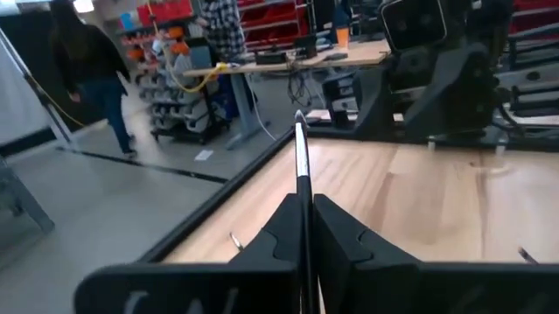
Q: I'm checking: pixel (122, 149) further than 26 ft from the camera? (Y/N)
A: N
Q: At what distance from the camera does pixel (41, 158) appear, in feet?
A: 12.1 ft
Q: Is the gap between the camera and pixel (40, 86) smaller than 6.7 ft? (Y/N)
A: N
Q: What's the distance to pixel (350, 199) from the camera position, in feet?
A: 1.5 ft
Q: How far is pixel (260, 138) from where the picture was taken, in feet?
A: 9.6 ft
Q: What is the distance between the camera and pixel (390, 113), in feet?
A: 0.8 ft
